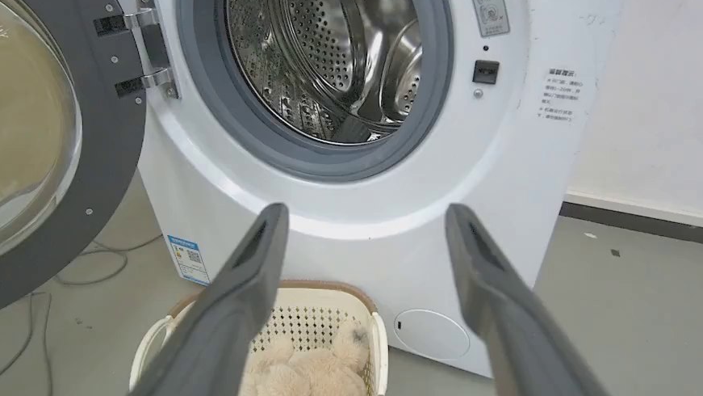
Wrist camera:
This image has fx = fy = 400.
(1) What's the camera's distance to the point at (x=575, y=259)? Roughly is fine.
Solution: 84 centimeters
(2) Could you figure out which of the point at (x=253, y=305) and the point at (x=332, y=325) is farther away?
Solution: the point at (x=332, y=325)
(3) How far does the point at (x=384, y=93) lie from the point of view of this shot? Roughly is fine.
Solution: 84 centimeters
(4) Which is farther from the spot the photo was taken from, the point at (x=6, y=267) or the point at (x=568, y=251)?
Solution: the point at (x=568, y=251)
(5) How far back from the lens is the point at (x=497, y=323)? Roughly is fine.
Solution: 8 centimeters
